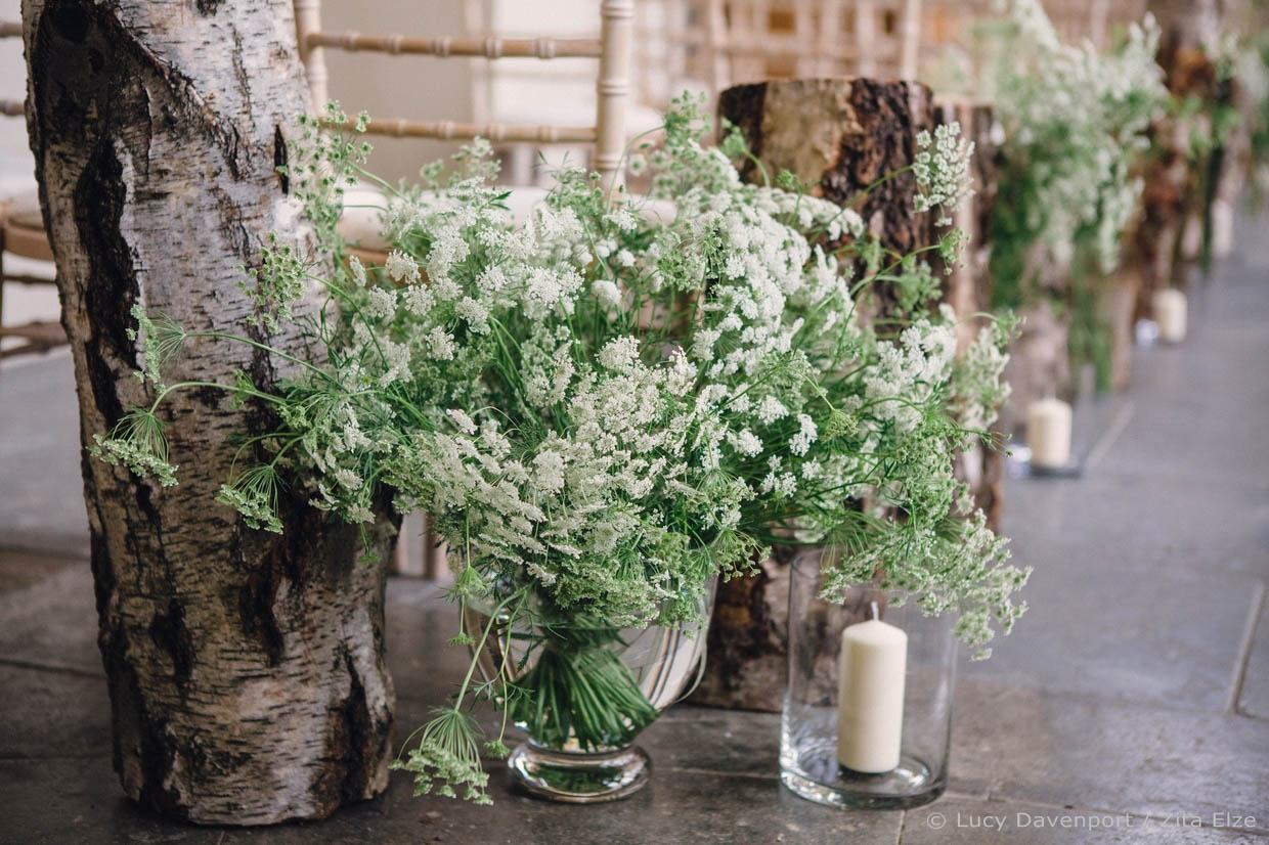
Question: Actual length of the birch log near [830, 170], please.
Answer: It's 65 cm long.

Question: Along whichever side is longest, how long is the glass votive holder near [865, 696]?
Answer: close to 24 cm

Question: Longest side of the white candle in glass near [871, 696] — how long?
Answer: close to 16 cm

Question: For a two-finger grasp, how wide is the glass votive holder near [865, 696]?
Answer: 16 cm

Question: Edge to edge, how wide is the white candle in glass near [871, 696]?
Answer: I'd put it at 6 cm.

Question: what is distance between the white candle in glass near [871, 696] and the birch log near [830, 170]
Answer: My estimate is 54 cm.

